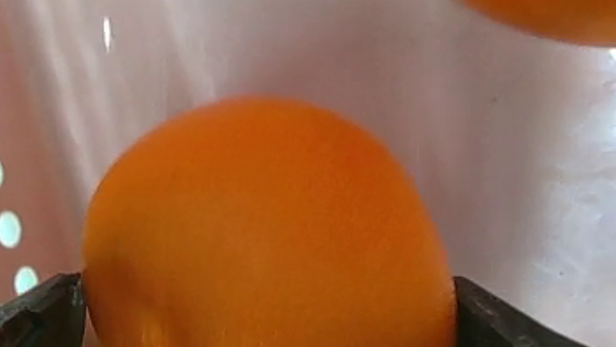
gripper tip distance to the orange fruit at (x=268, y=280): 3 cm
